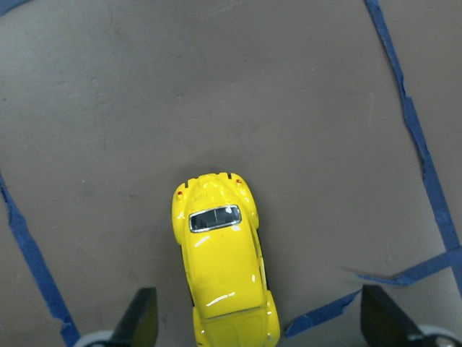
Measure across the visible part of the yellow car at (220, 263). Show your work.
Real span: about 4.0 cm
Edge pixels: (185, 270), (261, 256)
Apparent span = sqrt((261 - 185)^2 + (270 - 256)^2) = 77 px
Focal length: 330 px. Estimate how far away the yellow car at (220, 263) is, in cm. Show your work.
Distance from the camera = focal length * real span / apparent span = 330 * 4.0 / 77 = 17.1 cm
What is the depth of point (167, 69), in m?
0.193
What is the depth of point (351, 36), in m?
0.199
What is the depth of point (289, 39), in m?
0.197
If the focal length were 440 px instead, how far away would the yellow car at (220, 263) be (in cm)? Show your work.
Distance from the camera = focal length * real span / apparent span = 440 * 4.0 / 77 = 22.9 cm
